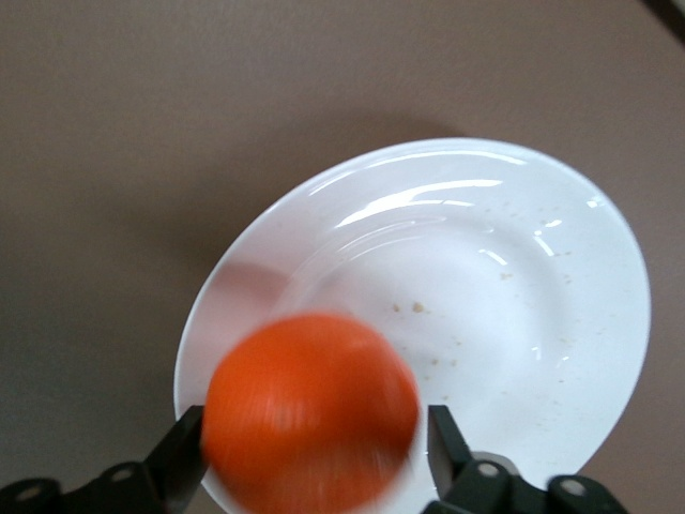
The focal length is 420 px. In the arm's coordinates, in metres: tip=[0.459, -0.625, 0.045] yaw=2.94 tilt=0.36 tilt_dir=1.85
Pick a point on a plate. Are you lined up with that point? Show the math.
Plate: pixel (490, 261)
Spot straight below the gripper: (307, 341)
Gap right in the image ≈ 0.088 m
Gap up in the image ≈ 0.042 m
Image right, in the arm's axes = (cos(yaw), sin(yaw)) = (cos(2.94), sin(2.94)) = (-0.980, 0.200)
Image up, in the arm's axes = (-sin(yaw), cos(yaw)) = (-0.200, -0.980)
Move = gap right * image right + gap up * image up = 0.088 * (-0.980, 0.200) + 0.042 * (-0.200, -0.980) = (-0.095, -0.024) m
New position = tip + move = (0.459, -0.625) + (-0.095, -0.024) = (0.364, -0.649) m
Distance to move = sqrt((-0.095)^2 + (-0.024)^2) = 0.098 m
Lined up (within 0.02 m)? 0.098 >= 0.02, so no
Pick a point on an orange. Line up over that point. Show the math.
Orange: pixel (310, 422)
Spot straight below the gripper: (307, 341)
Gap right in the image ≈ -0.006 m
Gap up in the image ≈ 0.034 m (as if seen from straight overhead; perspective puts the point's pixel below the landing spot)
Image right, in the arm's axes = (cos(yaw), sin(yaw)) = (cos(2.94), sin(2.94)) = (-0.980, 0.200)
Image up, in the arm's axes = (-sin(yaw), cos(yaw)) = (-0.200, -0.980)
Move = gap right * image right + gap up * image up = -0.006 * (-0.980, 0.200) + 0.034 * (-0.200, -0.980) = (-0.001, -0.035) m
New position = tip + move = (0.459, -0.625) + (-0.001, -0.035) = (0.458, -0.660) m
Distance to move = sqrt((-0.001)^2 + (-0.035)^2) = 0.035 m
Lined up before moving (within 0.02 m)? 0.035 >= 0.02, so no
